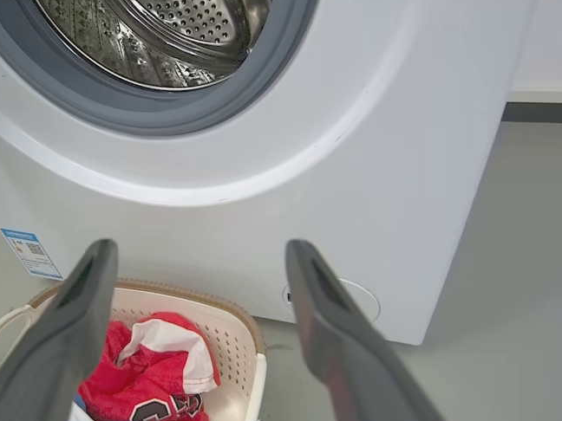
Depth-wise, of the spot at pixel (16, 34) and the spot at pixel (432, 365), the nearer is the spot at pixel (16, 34).
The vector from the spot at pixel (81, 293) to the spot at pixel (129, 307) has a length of 46.8 cm.
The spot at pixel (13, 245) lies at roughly 60.7 cm from the camera.
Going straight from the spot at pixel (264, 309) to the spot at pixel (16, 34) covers 43.9 cm.
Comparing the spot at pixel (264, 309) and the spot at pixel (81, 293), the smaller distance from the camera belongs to the spot at pixel (81, 293).
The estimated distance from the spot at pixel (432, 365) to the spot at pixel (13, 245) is 62.7 cm.
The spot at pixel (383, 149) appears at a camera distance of 38.5 cm.
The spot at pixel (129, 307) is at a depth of 51.5 cm.
